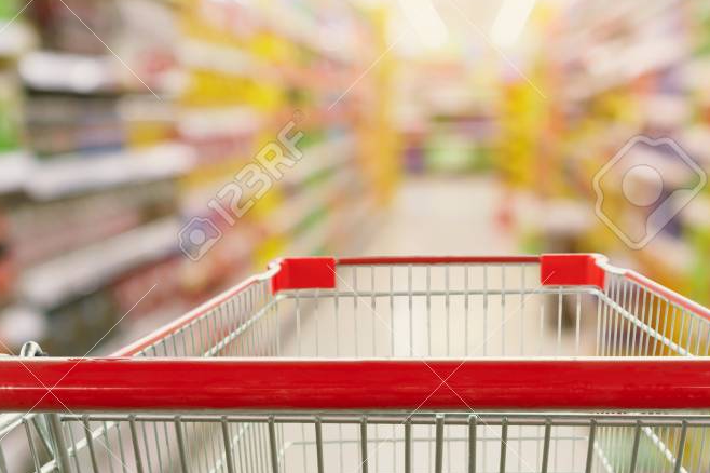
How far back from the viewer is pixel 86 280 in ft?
9.55

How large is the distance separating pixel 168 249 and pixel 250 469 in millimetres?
2623

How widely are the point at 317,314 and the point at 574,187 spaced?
660 cm

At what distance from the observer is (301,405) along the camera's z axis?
24.9 inches

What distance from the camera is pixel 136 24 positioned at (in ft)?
11.1

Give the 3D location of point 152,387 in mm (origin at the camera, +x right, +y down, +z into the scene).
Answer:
(-147, 109, 647)

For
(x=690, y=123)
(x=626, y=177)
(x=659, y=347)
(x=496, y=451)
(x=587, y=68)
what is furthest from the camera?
(x=587, y=68)

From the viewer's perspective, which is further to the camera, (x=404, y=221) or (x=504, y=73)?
(x=504, y=73)

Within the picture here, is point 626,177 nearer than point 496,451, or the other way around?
point 496,451

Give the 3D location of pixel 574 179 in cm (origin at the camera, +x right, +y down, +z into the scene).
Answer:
(204, -52, 750)

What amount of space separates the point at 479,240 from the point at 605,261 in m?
7.45

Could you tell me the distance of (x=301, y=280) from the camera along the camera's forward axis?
4.23 feet

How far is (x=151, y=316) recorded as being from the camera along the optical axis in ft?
11.7

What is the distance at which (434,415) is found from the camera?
2.21ft

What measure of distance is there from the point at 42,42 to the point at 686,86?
121 inches

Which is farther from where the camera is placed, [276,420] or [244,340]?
[244,340]

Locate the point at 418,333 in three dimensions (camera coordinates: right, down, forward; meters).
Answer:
(0.32, 0.47, 4.16)

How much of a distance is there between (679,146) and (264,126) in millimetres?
2629

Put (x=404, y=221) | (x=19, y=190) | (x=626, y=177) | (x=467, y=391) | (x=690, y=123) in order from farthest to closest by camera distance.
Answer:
1. (x=404, y=221)
2. (x=626, y=177)
3. (x=690, y=123)
4. (x=19, y=190)
5. (x=467, y=391)

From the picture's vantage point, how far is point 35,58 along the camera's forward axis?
2604mm

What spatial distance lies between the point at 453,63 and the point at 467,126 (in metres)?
1.34

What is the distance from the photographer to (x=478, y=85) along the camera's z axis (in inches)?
647

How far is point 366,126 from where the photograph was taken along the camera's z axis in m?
10.8
